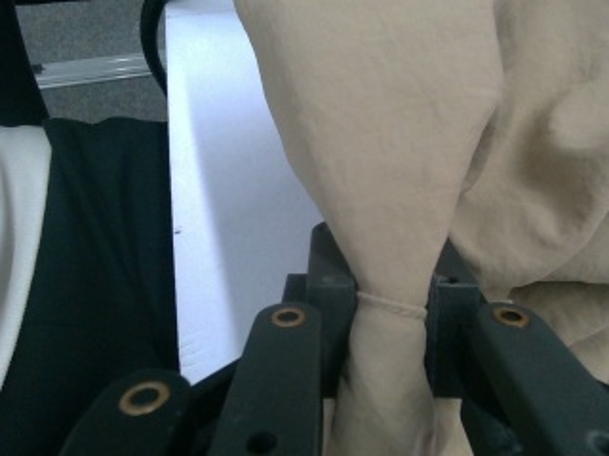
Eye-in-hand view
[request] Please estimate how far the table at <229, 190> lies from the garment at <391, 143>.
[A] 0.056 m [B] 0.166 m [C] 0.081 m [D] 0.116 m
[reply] D
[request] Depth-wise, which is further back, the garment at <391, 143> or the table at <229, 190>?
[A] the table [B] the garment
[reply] A
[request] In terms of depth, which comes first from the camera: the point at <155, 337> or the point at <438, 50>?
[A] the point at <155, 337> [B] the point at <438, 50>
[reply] B
